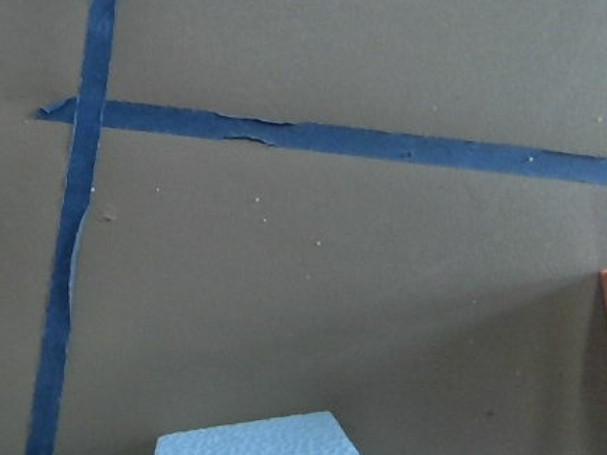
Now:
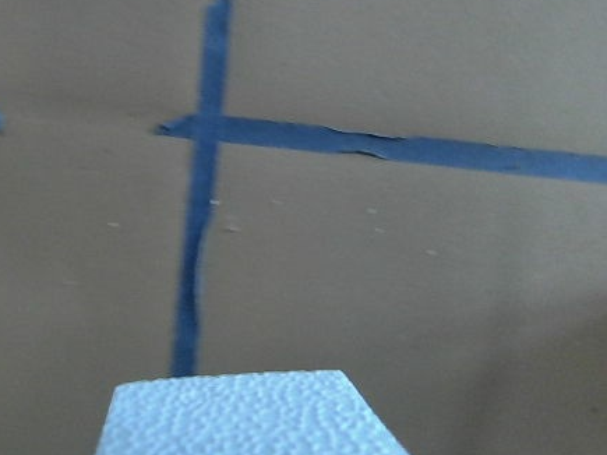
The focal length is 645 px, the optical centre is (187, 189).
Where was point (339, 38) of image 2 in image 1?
[226, 21]
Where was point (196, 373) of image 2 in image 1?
[69, 372]
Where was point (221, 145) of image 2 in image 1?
[102, 130]
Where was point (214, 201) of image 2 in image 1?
[92, 188]
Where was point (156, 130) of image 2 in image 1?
[35, 114]
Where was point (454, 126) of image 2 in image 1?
[344, 112]
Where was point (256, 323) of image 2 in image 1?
[134, 318]
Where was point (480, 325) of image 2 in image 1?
[373, 323]
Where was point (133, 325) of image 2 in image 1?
[3, 320]
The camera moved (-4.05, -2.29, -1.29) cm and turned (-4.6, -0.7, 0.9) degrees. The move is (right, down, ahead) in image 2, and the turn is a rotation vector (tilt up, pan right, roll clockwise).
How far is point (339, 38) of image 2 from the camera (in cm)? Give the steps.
Match in image 1: (226, 21)
Lens distortion: small
With the camera's turn undone = (226, 21) rotated by (4.6, 0.7, -0.9) degrees = (232, -36)
Parallax in x = 232 - 339 = -107 px
Pixels from centre = 232 - 187 = 45 px
Depth = (focal length * move right - pixels from centre * move ahead) / parallax = (645 * (-4.05) - 45 * (-1.29)) / (-107) = (-2612.25 - (-58.05)) / (-107) = -2554.2 / (-107) = 23.9 cm
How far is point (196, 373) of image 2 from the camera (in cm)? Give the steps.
Match in image 1: (69, 372)
Lens distortion: small
With the camera's turn undone = (69, 372) rotated by (4.6, 0.7, -0.9) degrees = (82, 319)
Parallax in x = 82 - 196 = -114 px
Pixels from centre = 82 - 187 = -105 px
Depth = (focal length * move right - pixels from centre * move ahead) / parallax = (645 * (-4.05) - (-105) * (-1.29)) / (-114) = (-2612.25 - 135.45) / (-114) = -2747.7 / (-114) = 24.1 cm
